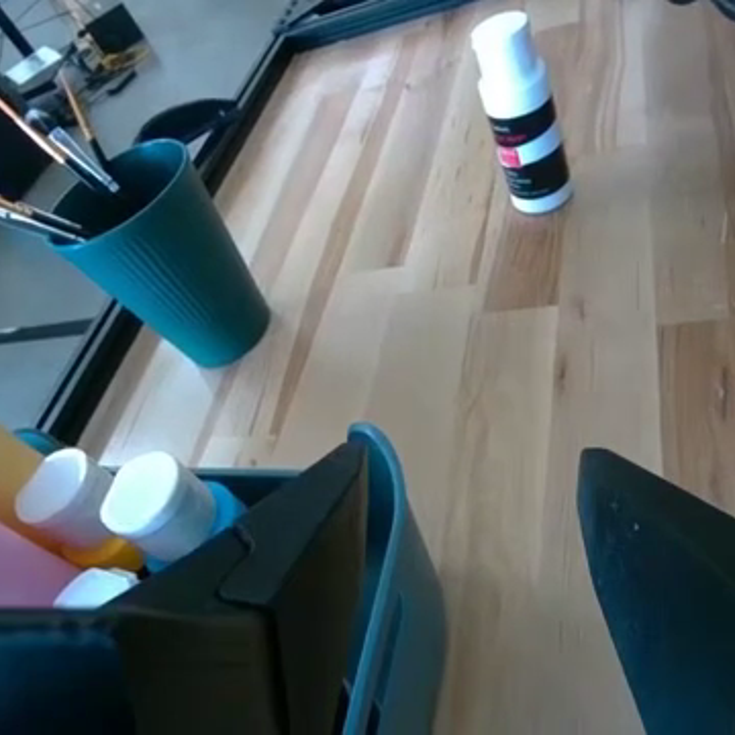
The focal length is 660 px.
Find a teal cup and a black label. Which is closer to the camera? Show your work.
Teal cup: at (160, 258), depth ≈ 31.4 cm
Black label: at (537, 180), depth ≈ 34.8 cm
Comparison: 31.4 < 34.8
Closer: teal cup
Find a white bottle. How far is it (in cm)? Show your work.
Location: (515, 72)
Opposite edges: (491, 119), (551, 106)
Size in pixels = √((551 - 491)² + (119 - 106)²) = 61 px
True size ≈ 3.0 cm
Distance from the camera = focal length · true size / size in pixels = 660 · 3.0 / 61 = 32.5 cm
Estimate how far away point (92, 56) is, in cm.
380.9
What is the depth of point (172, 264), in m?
0.321
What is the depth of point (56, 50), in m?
3.812
